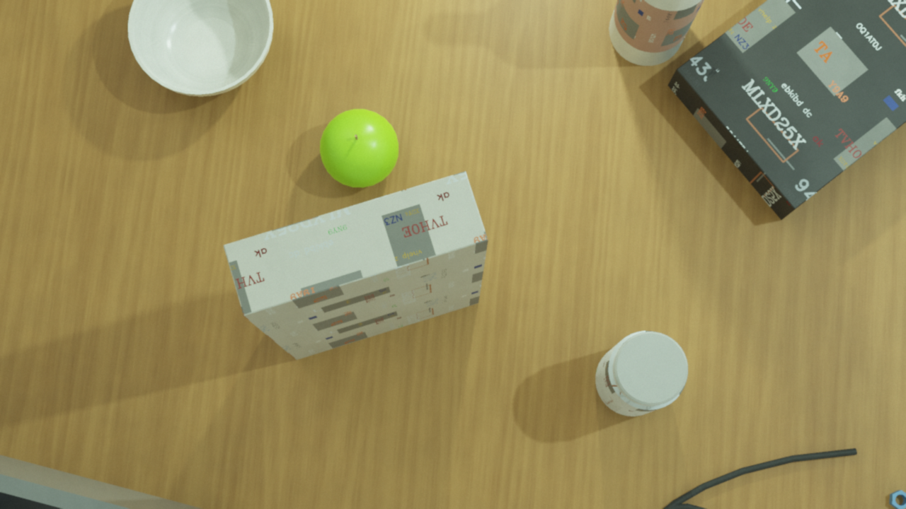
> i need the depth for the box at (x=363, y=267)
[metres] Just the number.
0.91
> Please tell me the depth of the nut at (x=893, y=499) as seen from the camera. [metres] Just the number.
1.19
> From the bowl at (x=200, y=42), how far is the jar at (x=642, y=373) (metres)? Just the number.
0.56
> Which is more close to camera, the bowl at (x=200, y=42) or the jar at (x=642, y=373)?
jar
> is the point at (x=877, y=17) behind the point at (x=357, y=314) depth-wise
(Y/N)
Y
